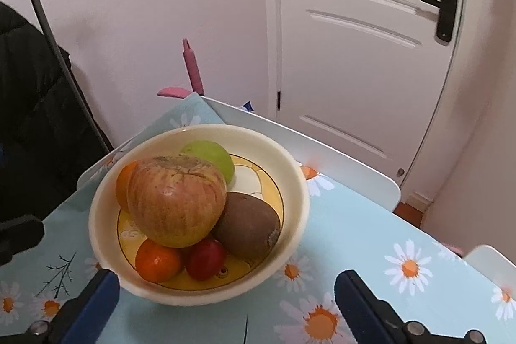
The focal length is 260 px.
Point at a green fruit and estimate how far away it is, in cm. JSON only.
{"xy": [208, 151], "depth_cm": 22.5}
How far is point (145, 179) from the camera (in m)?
0.153
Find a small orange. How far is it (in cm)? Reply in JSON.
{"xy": [157, 262], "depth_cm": 18.1}
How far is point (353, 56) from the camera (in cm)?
83.1
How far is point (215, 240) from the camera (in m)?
0.190
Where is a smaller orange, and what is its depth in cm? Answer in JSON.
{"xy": [118, 187], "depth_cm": 22.7}
